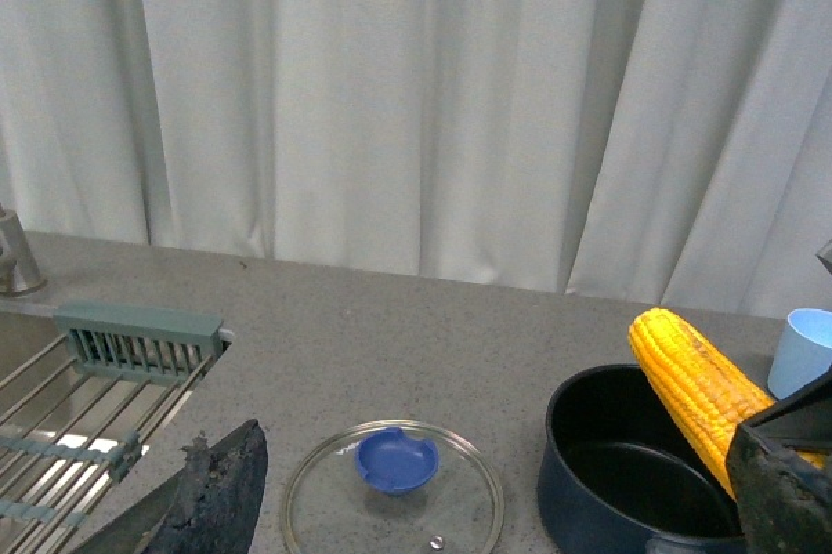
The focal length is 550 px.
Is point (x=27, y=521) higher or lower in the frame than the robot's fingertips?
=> lower
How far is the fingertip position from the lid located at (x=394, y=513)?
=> 0.336 m
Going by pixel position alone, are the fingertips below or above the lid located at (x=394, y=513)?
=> above
